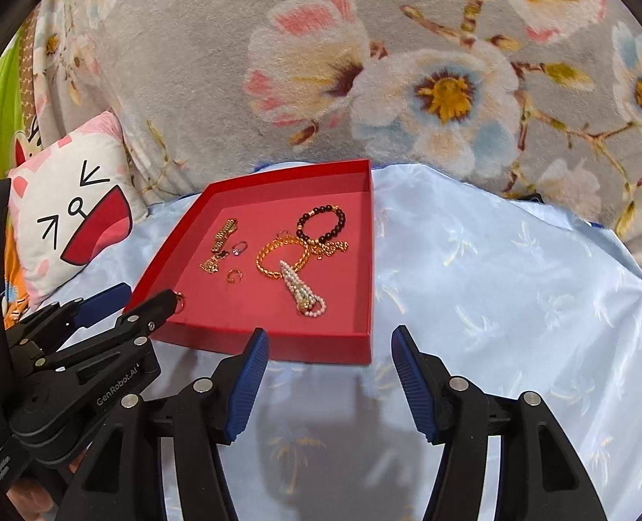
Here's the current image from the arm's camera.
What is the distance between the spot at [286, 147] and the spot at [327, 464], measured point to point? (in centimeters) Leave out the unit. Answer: 38.4
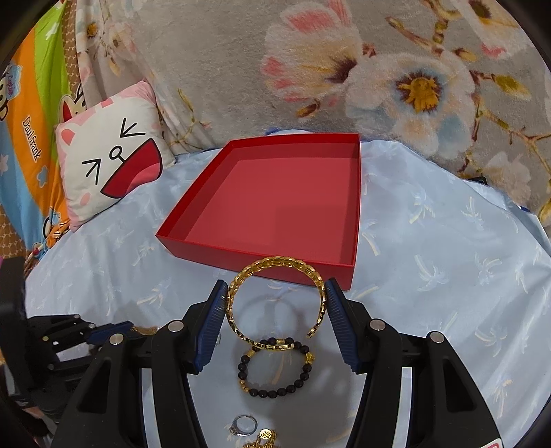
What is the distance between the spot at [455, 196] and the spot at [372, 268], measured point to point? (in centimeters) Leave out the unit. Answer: 17.6
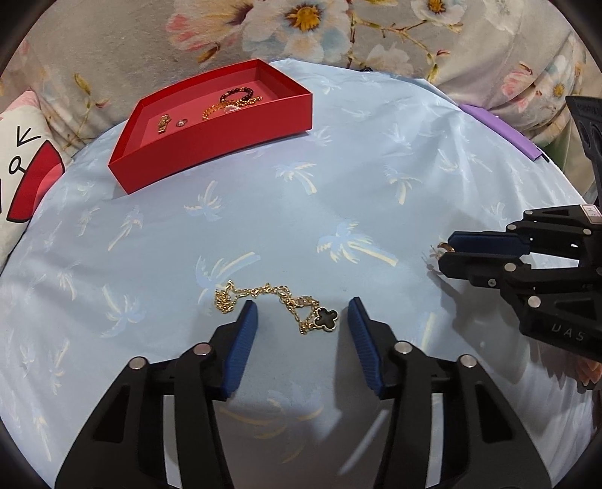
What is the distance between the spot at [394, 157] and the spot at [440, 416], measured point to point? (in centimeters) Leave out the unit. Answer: 24.2
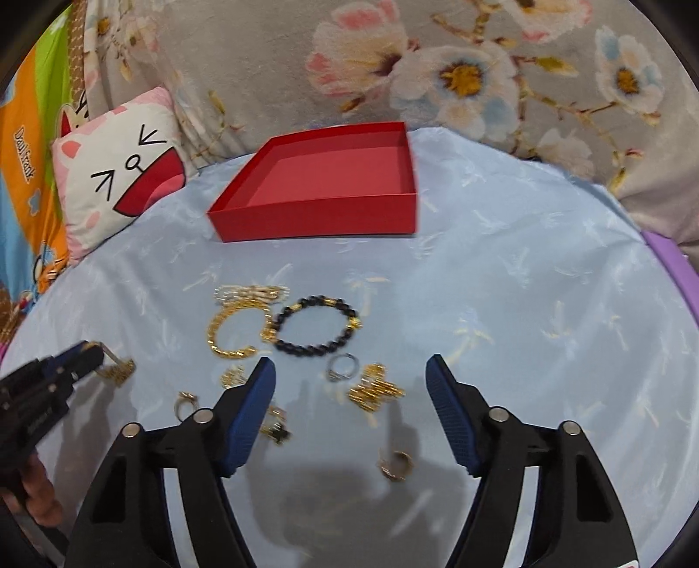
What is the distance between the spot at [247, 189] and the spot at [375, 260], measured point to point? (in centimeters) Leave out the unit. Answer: 24.1
